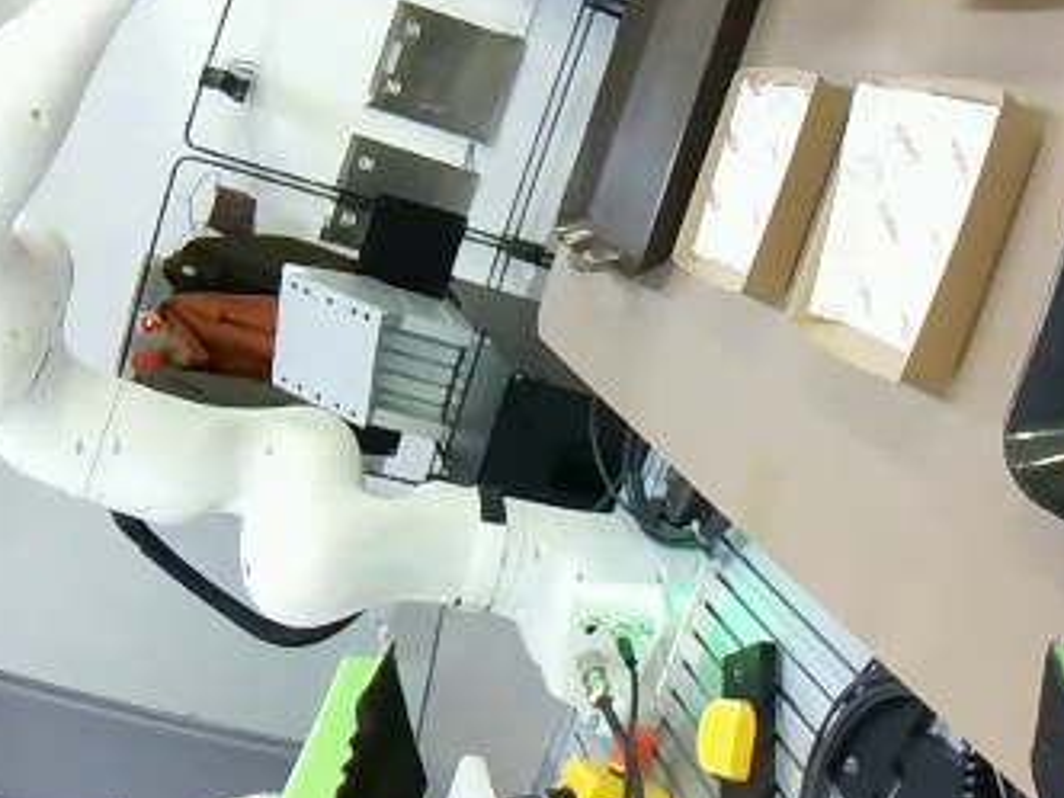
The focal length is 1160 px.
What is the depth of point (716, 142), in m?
0.874
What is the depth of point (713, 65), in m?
0.882
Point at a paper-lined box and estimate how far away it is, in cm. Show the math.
Position in the image: (764, 181)
Edges: (726, 285), (800, 74)
Size in the image = √((800 − 726)² + (285 − 74)²) = 224 px
True size ≈ 14.7 cm
Distance = focal length × true size / size in the image = 1160 × 14.7 / 224 = 76.1 cm
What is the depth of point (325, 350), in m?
2.076
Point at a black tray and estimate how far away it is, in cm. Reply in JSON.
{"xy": [636, 142], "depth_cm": 104.7}
